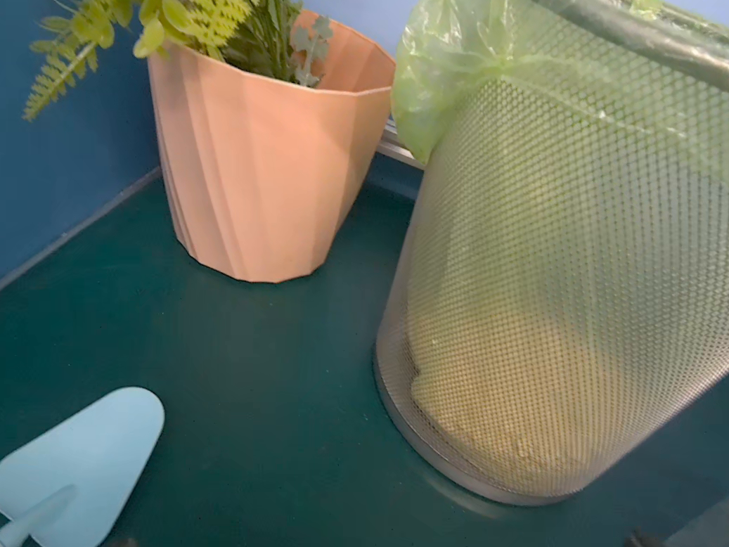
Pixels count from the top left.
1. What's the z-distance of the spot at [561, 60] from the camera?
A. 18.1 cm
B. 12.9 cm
A
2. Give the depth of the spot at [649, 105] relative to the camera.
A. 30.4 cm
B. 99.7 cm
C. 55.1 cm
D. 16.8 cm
D
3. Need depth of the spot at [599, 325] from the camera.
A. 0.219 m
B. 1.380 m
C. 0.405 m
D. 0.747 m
A
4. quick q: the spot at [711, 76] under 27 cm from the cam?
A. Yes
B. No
A
